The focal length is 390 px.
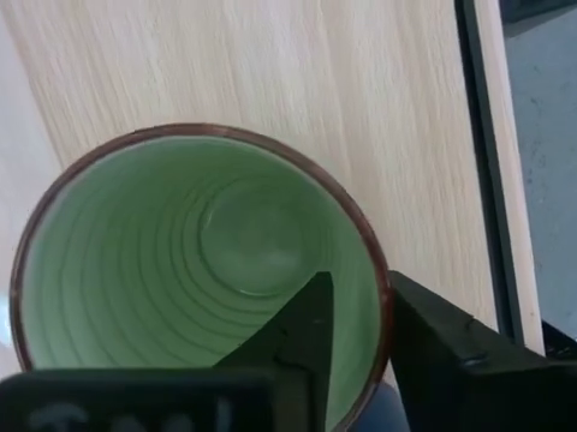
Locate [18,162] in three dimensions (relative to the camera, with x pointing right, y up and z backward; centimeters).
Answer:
(-15.1, 3.0, -23.0)

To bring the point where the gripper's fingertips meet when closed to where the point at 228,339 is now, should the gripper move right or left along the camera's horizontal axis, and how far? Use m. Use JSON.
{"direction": "left", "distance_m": 0.042}

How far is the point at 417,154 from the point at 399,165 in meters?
0.011

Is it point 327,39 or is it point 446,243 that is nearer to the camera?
point 327,39

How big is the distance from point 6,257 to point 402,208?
0.746ft

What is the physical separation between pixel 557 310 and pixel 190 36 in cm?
138.7

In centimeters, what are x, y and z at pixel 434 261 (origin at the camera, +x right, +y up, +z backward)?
(7.9, -2.4, -20.4)

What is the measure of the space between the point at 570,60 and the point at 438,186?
1.181m

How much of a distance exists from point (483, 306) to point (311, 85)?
0.152 meters

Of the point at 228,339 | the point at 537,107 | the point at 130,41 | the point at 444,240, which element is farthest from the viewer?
the point at 537,107

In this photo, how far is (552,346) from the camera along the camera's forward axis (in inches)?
11.54

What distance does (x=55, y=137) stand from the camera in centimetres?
22.8

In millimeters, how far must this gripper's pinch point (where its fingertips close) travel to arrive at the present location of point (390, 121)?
109

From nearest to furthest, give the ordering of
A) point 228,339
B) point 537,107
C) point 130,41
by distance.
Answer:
point 228,339 → point 130,41 → point 537,107

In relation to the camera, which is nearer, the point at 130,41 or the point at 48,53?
the point at 130,41

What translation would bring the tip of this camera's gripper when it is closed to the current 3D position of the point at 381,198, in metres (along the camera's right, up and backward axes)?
(0.029, 0.028, -0.088)

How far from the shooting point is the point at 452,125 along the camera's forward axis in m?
0.190

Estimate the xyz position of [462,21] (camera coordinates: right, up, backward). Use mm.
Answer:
(90, 101, -195)

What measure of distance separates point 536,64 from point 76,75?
1.193 m

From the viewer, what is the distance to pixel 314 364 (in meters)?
0.068

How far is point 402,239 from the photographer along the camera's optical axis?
0.201 meters

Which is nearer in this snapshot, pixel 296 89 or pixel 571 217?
pixel 296 89

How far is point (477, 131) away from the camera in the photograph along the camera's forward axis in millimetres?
214

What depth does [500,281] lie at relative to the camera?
0.765 feet

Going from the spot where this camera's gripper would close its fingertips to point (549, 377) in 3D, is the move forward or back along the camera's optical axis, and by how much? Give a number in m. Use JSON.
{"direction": "back", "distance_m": 0.067}

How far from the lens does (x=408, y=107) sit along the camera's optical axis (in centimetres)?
18.8

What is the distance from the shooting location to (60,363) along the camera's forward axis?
10.8 cm
